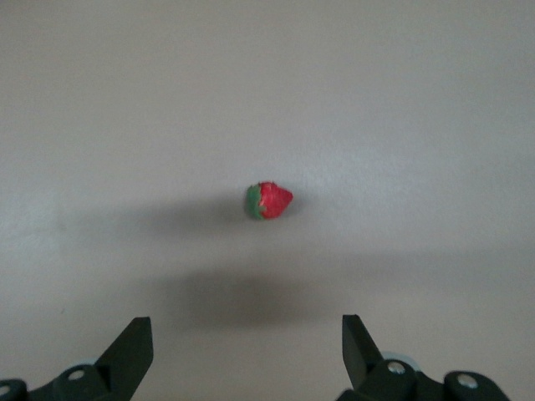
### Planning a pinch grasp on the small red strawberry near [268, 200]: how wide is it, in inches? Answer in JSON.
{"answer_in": 1.3}

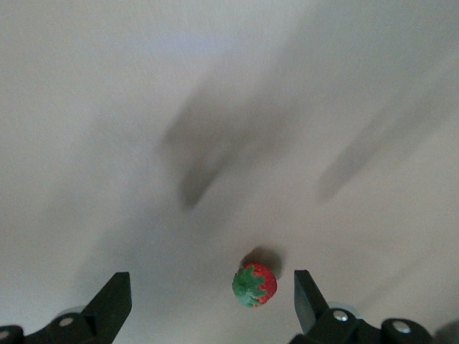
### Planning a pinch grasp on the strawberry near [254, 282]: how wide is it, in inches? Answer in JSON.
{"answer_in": 1.3}

